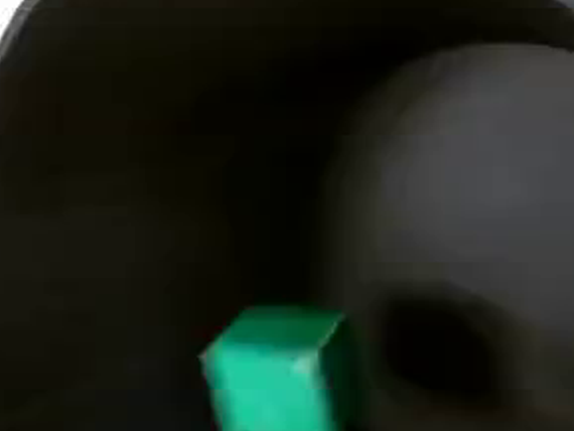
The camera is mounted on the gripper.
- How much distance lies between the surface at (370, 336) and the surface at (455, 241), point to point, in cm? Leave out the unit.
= 3.0
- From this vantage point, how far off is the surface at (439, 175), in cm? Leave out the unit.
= 15.3
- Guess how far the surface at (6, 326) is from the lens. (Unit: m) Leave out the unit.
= 0.116
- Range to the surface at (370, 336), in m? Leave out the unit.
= 0.168
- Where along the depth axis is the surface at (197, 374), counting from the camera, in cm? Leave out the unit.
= 15.1
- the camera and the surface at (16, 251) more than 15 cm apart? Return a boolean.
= false
